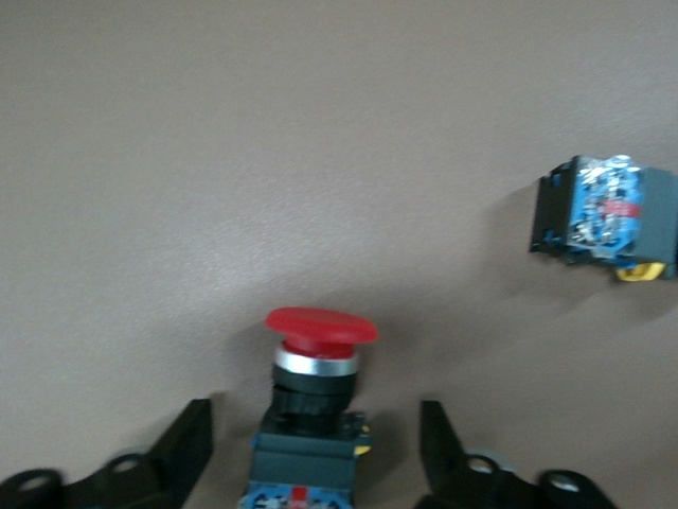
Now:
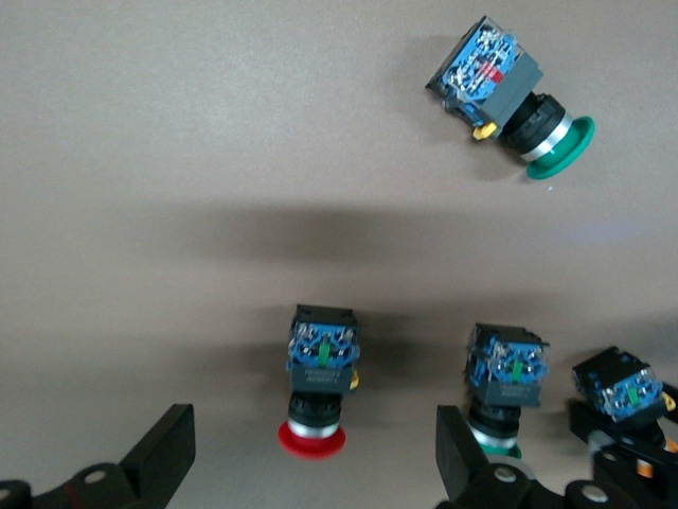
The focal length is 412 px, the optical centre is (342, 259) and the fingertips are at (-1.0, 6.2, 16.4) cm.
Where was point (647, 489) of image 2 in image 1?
out of view
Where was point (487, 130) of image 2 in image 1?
[651, 272]
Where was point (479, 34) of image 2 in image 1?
[580, 177]
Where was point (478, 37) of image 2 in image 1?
[581, 181]
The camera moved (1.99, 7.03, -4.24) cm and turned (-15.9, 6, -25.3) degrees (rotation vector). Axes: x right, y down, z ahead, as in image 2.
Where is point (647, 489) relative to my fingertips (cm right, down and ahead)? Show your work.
In image 1: out of view, so can't triangulate
Depth ≈ 20.9 cm
Right of the camera ≈ 15.6 cm
Down from the camera ≈ 11.8 cm
Offset = (right, down, depth) − fingertips = (15.6, 11.8, 20.9) − (-1.0, 6.2, 16.4) = (16.6, 5.6, 4.5) cm
If I closed now, would that point be between the fingertips? no
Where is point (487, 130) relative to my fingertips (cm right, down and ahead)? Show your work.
In image 1: (651, 272)
Lens distortion: small
Corrected for the turn = (651, 272) rotated by (15.9, -6, 25.3) degrees = (578, 276)
Shift in y = 276 − 130 = 146 px
Pixels from centre = 276 − 259 = 17 px
Depth = (focal length × move down − pixels from centre × move ahead) ÷ shift = (412 × 7.03 − 17 × (-4.24)) ÷ 146 = (2896.36 − (-72.08)) ÷ 146 = 2968.44 ÷ 146 = 20.3 cm
Right of the camera = (x − centre x) × depth ÷ focal length = (487 − 342) × 20.3 ÷ 412 = 7.1 cm
Down from the camera = (y − centre y) × depth ÷ focal length = (130 − 259) × 20.3 ÷ 412 = -6.4 cm
Offset = (right, down, depth) − fingertips = (7.1, -6.4, 20.3) − (-1.0, 6.2, 16.4) = (8.1, -12.6, 3.9) cm
If I closed now, would that point be between the fingertips? no
